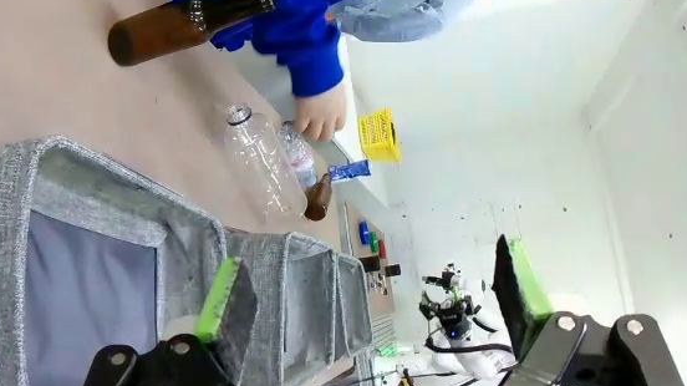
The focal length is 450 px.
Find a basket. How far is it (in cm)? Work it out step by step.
Pixel: (375, 128)
Edges: (373, 115), (383, 161)
Size in pixels = √((383 - 373)² + (161 - 115)²) = 47 px
Actual size ≈ 26.4 cm
Depth = focal length · actual size / size in pixels = 450 · 26.4 / 47 = 252.8 cm
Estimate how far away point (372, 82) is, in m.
3.034
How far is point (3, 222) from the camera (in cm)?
21.5
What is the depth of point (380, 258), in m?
2.557
